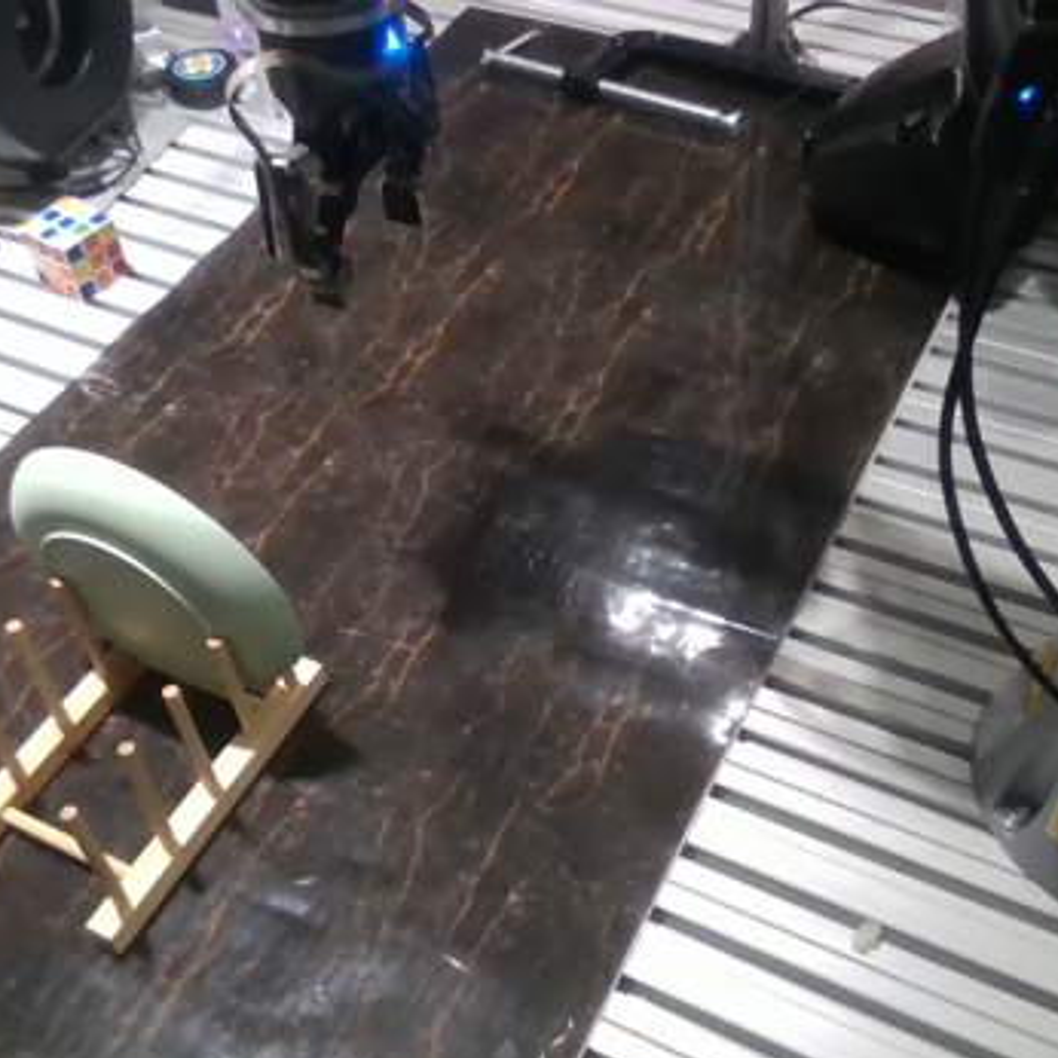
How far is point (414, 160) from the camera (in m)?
0.817
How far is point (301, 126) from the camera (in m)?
0.729
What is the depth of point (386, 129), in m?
0.765
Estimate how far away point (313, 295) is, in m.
0.790
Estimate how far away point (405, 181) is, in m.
0.833
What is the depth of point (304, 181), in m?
0.721
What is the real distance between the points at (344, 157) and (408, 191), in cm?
9.1
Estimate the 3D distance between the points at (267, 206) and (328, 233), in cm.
3.9
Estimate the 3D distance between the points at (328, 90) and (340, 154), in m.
0.044
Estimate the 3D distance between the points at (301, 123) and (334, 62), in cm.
4.3
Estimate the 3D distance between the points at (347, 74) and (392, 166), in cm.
12.7
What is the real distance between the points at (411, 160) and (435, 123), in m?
0.028
